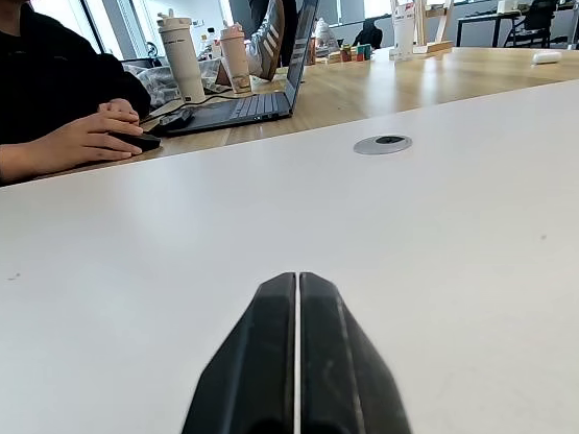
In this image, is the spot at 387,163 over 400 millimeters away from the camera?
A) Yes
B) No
B) No
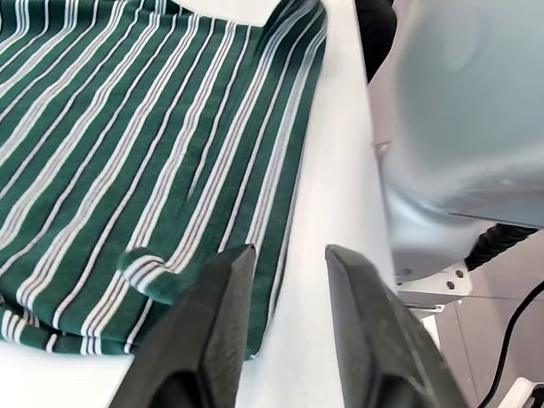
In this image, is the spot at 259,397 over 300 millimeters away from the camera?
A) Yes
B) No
B) No
